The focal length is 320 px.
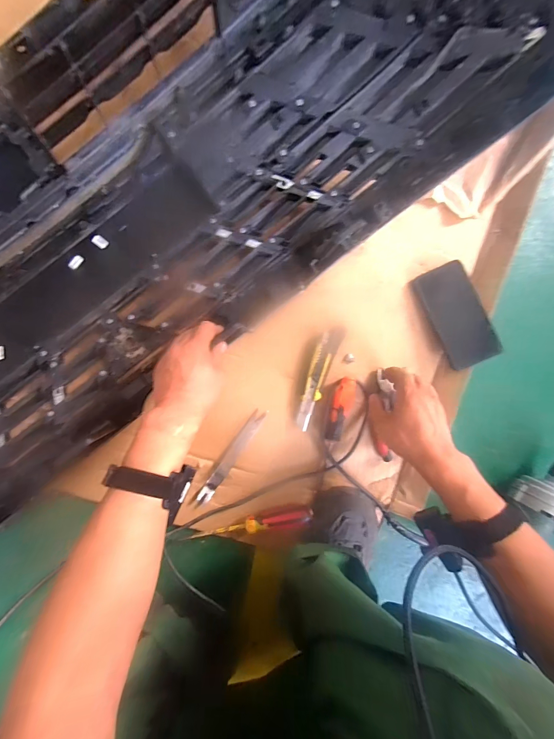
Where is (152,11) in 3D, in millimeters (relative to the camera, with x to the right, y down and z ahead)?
(-163, -452, 426)

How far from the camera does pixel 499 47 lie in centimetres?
43.2

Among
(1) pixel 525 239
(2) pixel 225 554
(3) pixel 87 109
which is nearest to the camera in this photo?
(3) pixel 87 109

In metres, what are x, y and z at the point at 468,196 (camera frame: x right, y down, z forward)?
(0.298, -0.268, 0.551)

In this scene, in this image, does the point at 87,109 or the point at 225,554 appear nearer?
the point at 87,109

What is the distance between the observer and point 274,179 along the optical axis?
1.558 ft

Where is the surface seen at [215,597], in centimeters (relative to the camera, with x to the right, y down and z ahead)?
(-10.4, 38.3, 49.5)

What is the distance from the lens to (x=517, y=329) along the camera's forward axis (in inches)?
23.54

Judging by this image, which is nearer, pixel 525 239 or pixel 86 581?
pixel 86 581

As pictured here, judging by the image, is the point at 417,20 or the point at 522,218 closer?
the point at 417,20

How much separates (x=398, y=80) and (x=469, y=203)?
0.209 metres

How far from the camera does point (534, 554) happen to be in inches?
12.95

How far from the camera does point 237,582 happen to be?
509 millimetres

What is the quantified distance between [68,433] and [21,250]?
0.280 meters

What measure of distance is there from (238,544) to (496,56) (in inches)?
29.81

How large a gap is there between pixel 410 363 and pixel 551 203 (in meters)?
0.359

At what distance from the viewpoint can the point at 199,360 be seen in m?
0.354

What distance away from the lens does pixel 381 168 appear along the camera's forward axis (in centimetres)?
49.3

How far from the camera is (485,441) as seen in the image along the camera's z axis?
0.590 m

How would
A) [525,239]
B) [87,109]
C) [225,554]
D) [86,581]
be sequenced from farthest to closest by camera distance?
[525,239] > [225,554] > [87,109] > [86,581]

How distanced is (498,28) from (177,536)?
31.37 inches

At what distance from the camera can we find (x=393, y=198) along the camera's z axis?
49.3cm

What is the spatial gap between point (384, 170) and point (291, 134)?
14.4cm
